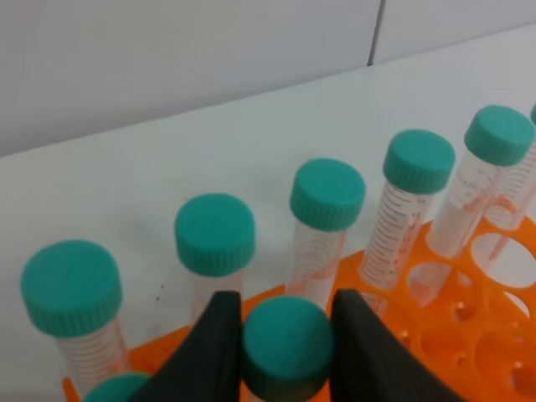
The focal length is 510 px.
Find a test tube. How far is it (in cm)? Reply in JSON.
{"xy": [286, 342], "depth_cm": 10.2}
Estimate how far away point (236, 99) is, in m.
0.433
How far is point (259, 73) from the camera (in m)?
0.427
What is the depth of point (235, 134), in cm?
40.0
